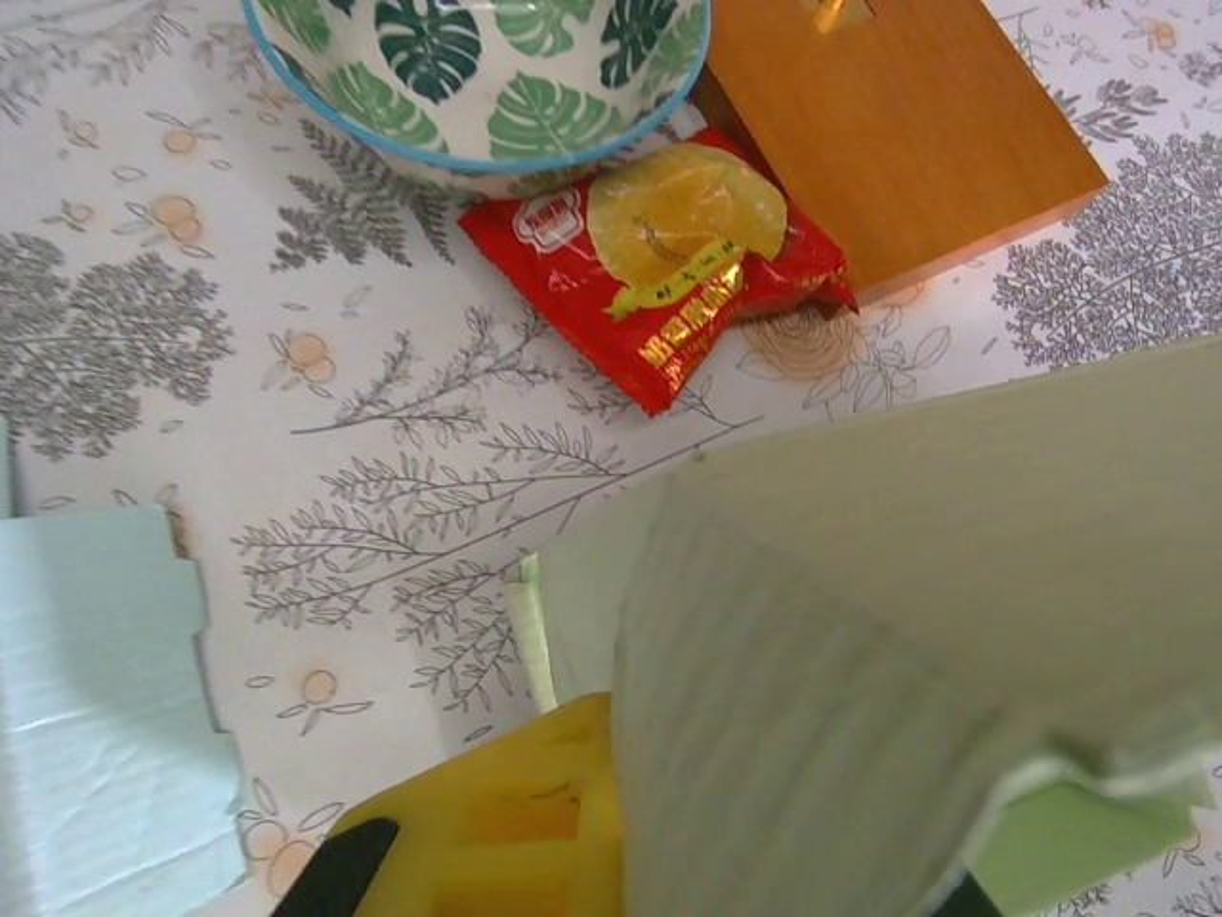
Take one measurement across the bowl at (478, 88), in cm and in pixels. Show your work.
True size ≈ 9.5 cm
Edge pixels: (300, 98), (686, 98)
Size in pixels = 686 - 300 = 386 px
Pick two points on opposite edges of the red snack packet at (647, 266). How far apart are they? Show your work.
True size ≈ 8.0 cm
Edge pixels: (548, 319), (781, 195)
Size in pixels = √((781 - 548)² + (319 - 195)²) = 264 px
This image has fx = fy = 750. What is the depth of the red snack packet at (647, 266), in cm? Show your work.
Distance from the camera = focal length × true size / size in pixels = 750 × 8.0 / 264 = 22.7 cm
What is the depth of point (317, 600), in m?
0.197
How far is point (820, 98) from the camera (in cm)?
25.2
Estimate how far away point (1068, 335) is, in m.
0.265
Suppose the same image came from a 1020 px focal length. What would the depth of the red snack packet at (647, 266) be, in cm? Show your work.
Distance from the camera = focal length × true size / size in pixels = 1020 × 8.0 / 264 = 30.9 cm
